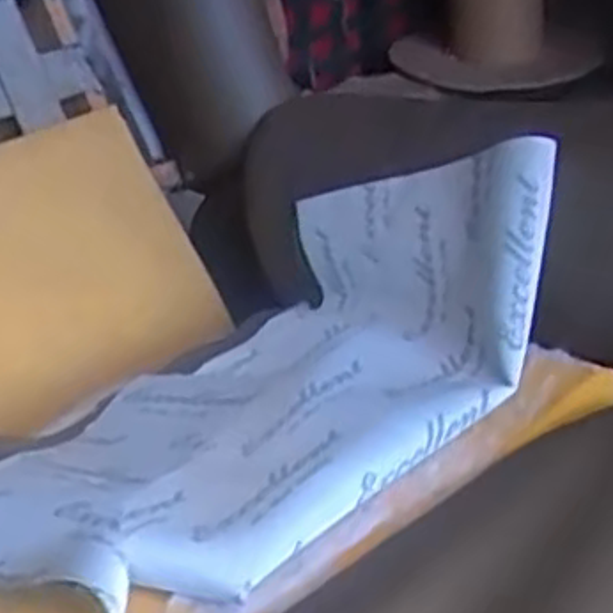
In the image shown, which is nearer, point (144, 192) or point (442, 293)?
point (442, 293)

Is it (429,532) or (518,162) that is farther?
(518,162)

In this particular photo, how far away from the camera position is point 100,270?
941mm

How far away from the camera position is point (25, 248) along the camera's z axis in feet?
3.01

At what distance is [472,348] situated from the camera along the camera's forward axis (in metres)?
0.69

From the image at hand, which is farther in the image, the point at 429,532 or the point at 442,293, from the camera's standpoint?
the point at 442,293

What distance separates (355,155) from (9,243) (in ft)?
1.05

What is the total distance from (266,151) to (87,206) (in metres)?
0.17

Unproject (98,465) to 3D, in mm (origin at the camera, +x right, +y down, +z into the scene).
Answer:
(-134, 102, 661)

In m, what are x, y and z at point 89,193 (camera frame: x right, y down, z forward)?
(-0.203, -0.105, 0.951)

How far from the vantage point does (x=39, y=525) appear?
58.7 cm

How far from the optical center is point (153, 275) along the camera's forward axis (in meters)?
0.95

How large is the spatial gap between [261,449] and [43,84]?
502 mm

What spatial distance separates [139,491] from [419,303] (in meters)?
0.26

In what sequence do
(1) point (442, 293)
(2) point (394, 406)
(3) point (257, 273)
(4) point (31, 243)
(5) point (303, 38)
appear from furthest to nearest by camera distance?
1. (5) point (303, 38)
2. (3) point (257, 273)
3. (4) point (31, 243)
4. (1) point (442, 293)
5. (2) point (394, 406)

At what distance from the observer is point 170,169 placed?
1.04 metres

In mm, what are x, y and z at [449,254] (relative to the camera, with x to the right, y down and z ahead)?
(103, -38, 739)

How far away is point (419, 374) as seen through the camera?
0.68 meters

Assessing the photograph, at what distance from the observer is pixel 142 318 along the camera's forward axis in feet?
3.08

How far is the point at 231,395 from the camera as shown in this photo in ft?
2.39

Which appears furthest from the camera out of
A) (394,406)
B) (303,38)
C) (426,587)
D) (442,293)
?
(303,38)

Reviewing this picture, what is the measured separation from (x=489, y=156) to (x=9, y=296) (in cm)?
45.0

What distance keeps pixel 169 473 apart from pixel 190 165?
45.8cm
